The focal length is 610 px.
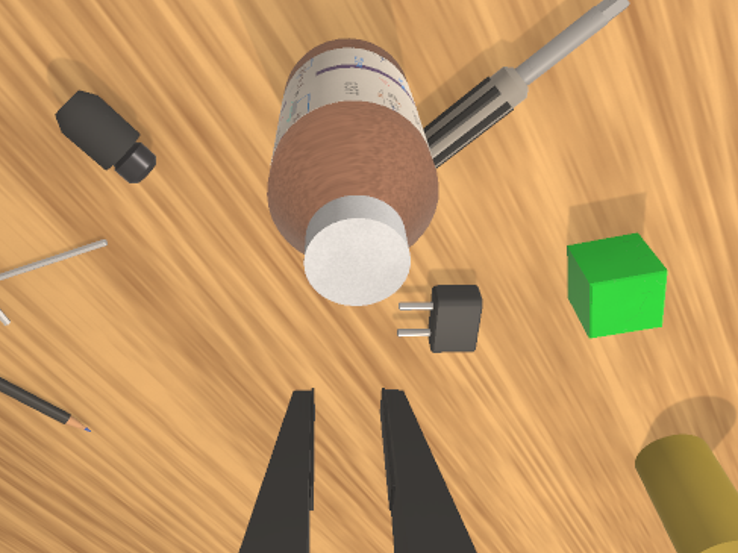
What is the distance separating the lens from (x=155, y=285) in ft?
1.09

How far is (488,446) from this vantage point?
16.66 inches

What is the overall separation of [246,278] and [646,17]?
0.22 m

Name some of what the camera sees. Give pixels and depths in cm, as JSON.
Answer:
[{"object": "plug", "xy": [105, 137], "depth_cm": 25.8}, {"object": "screwdriver", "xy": [511, 85], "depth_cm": 26.1}, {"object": "hex key", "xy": [26, 268], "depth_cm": 31.7}, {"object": "charger", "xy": [449, 318], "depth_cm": 33.4}, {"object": "cube", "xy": [616, 285], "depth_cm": 30.2}, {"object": "bottle", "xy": [352, 171], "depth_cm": 18.1}]

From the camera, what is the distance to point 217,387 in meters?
0.38

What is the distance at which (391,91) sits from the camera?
21.8 centimetres

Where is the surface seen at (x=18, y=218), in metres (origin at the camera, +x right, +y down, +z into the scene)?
(-0.179, -0.029, 0.303)

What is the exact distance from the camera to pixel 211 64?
0.26 meters

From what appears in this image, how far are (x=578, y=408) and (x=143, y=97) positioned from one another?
317 mm

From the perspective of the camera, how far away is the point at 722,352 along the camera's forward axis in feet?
1.25

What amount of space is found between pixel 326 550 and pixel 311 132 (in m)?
0.40

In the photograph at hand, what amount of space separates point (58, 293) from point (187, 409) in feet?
0.36

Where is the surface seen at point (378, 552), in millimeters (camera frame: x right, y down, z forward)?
(6, 217, 493)

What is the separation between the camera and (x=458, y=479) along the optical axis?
0.44 m

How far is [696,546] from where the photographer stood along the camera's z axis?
374mm
